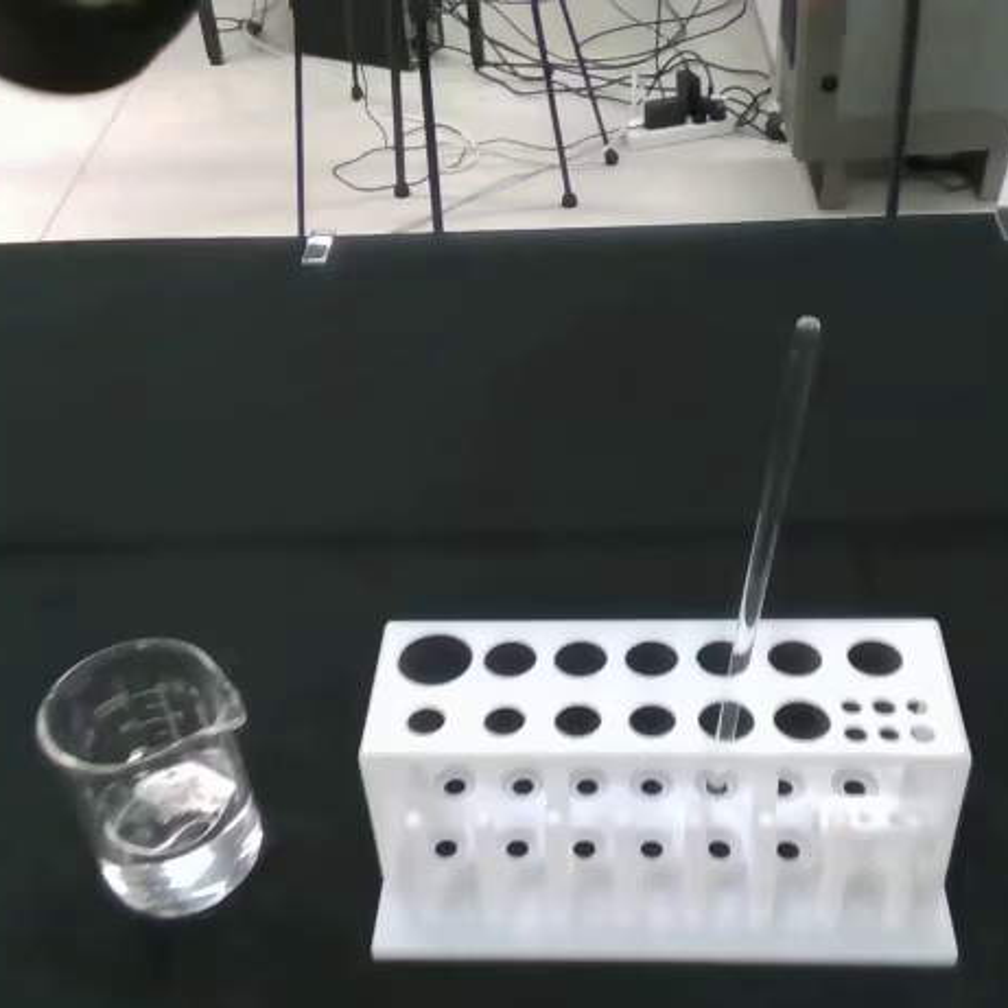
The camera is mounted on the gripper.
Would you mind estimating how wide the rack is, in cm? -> 13.4
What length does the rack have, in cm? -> 22.6
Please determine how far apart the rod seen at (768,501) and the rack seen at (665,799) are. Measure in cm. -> 12.6
